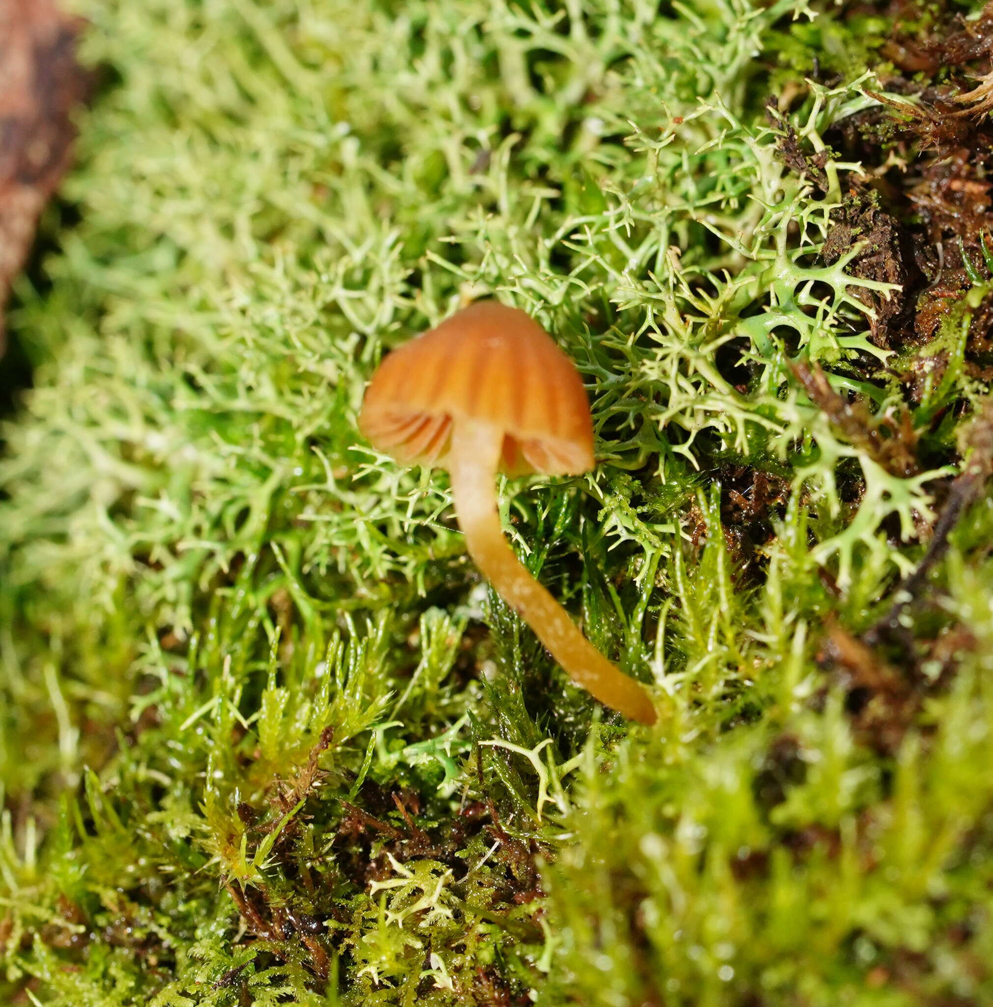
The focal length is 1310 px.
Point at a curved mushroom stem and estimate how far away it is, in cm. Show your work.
Pixel: (520, 581)
Opposite edges: (453, 424), (644, 723)
Size in pixels = sqrt((644 - 453)**2 + (723 - 424)**2) = 355 px
Physical size ~ 1.8 cm
Depth = focal length * physical size / size in pixels = 1310 * 1.8 / 355 = 6.6 cm
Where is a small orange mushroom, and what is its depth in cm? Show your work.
Pixel: (491, 431)
Opposite edges: (443, 322), (625, 715)
Size in pixels = sqrt((625 - 443)**2 + (715 - 322)**2) = 433 px
Physical size ~ 2.1 cm
Depth = focal length * physical size / size in pixels = 1310 * 2.1 / 433 = 6.4 cm
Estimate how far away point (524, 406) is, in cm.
6.1
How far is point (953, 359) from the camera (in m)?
0.07
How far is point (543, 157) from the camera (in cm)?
8.2
